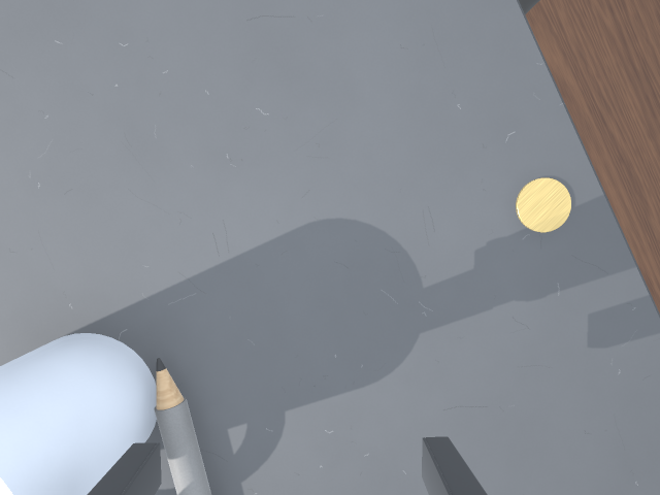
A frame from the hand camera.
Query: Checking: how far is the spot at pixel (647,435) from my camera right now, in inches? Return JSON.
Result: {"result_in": 9}
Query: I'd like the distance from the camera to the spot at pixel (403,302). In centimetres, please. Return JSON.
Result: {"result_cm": 21}
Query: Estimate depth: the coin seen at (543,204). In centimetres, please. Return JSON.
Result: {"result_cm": 21}
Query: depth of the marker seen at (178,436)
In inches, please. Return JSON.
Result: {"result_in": 8}
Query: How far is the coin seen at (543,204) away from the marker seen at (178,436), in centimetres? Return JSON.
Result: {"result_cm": 20}
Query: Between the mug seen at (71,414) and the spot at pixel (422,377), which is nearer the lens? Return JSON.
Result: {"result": "mug seen at (71,414)"}
